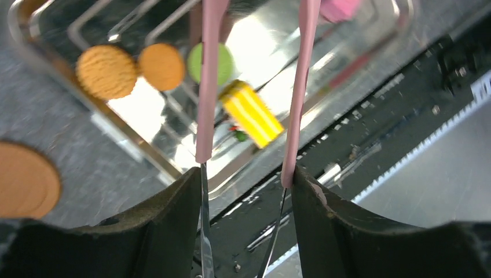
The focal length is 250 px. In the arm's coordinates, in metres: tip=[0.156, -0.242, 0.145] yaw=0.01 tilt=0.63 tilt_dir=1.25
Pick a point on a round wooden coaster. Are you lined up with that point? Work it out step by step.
Round wooden coaster: pixel (29, 178)
Going straight down, the gripper lands at: (218, 121)
Error right in the picture: about -0.187 m
Error up in the picture: about -0.044 m
Picture right, in the arm's axes = (cos(yaw), sin(yaw)) = (cos(0.01), sin(0.01)) = (1.000, 0.010)
Picture up, in the arm's axes = (-sin(yaw), cos(yaw)) = (-0.010, 1.000)
Move = error right * picture right + error up * picture up = -0.187 * (1.000, 0.010) + (-0.044) * (-0.010, 1.000) = (-0.187, -0.046) m
Target = tip + move = (0.156, -0.242) + (-0.187, -0.046) = (-0.031, -0.288) m
Length of the move = sqrt((-0.187)^2 + (-0.046)^2) = 0.193 m
Lined up (within 0.02 m)? 0.193 >= 0.02, so no
